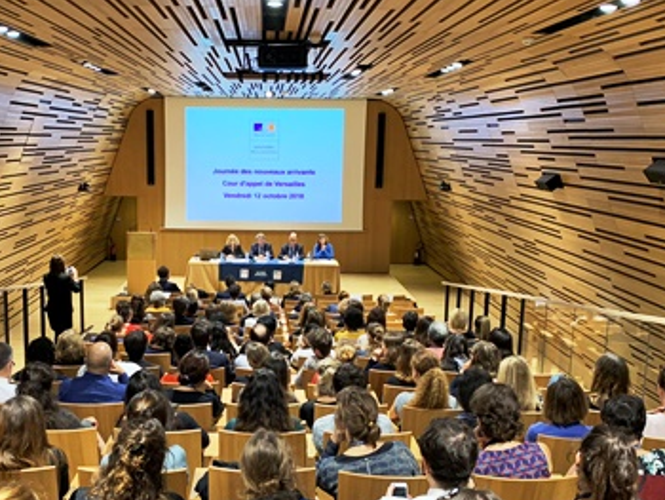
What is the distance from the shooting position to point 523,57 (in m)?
8.25

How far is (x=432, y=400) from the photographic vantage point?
497 centimetres

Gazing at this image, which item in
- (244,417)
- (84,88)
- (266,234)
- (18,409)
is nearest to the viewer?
(18,409)

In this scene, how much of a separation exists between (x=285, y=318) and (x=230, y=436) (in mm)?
6949

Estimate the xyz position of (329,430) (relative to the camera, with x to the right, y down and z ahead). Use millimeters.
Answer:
(-16, 954, 4326)

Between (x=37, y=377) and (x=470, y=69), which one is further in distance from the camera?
(x=470, y=69)

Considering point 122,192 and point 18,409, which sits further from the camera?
point 122,192

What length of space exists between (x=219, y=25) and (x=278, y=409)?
4.30 m

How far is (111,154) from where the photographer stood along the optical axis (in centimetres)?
1759

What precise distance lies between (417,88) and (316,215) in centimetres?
510

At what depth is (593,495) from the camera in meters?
2.80

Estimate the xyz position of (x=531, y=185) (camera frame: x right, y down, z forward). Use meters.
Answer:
(2.71, -0.87, 11.70)

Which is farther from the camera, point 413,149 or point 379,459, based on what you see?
point 413,149

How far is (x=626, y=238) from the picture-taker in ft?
29.7

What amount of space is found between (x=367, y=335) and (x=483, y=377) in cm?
255

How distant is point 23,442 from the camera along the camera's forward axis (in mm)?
3295

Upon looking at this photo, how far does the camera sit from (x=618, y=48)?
270 inches

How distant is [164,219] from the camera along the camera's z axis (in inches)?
691

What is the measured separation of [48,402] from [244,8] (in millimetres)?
3649

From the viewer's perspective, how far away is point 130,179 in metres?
18.0

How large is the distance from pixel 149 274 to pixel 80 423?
38.6 ft

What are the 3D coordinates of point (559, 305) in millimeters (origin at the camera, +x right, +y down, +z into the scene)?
(2433, 604, 9136)

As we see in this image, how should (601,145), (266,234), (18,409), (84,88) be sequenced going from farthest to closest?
(266,234), (84,88), (601,145), (18,409)
